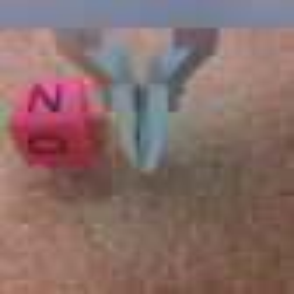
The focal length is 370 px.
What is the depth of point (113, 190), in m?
0.197
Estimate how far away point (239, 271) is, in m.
0.168
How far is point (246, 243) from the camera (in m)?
0.175
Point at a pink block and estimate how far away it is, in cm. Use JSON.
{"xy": [54, 120], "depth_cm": 18.4}
